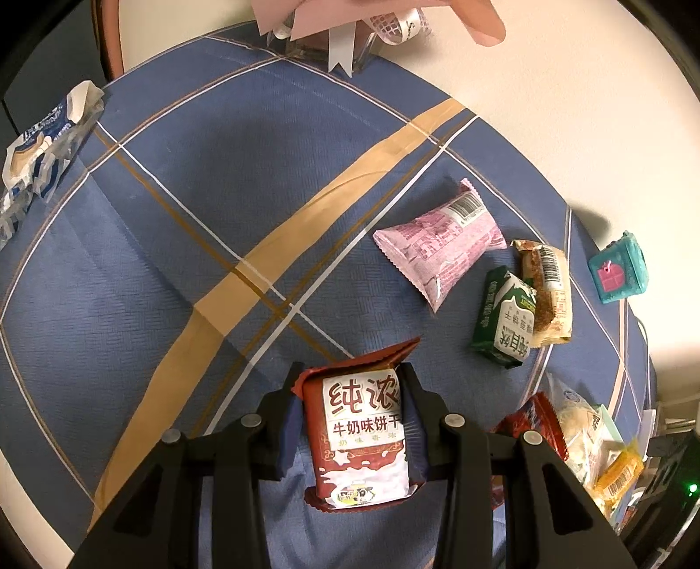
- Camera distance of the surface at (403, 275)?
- around 180 millimetres
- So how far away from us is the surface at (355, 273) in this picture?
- around 171 millimetres
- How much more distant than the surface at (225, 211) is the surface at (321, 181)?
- around 26 millimetres
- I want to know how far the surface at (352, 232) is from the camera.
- around 181 millimetres
